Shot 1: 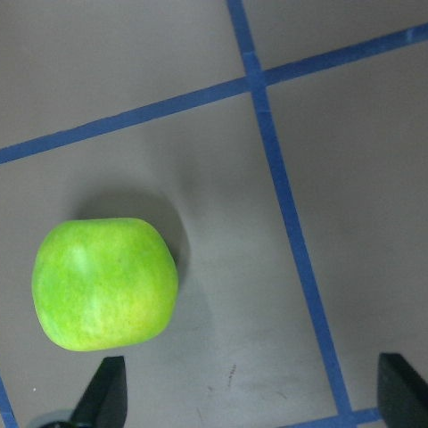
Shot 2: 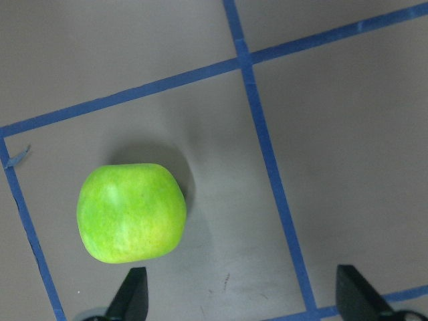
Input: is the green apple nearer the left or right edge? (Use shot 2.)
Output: left
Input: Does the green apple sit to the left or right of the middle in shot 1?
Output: left
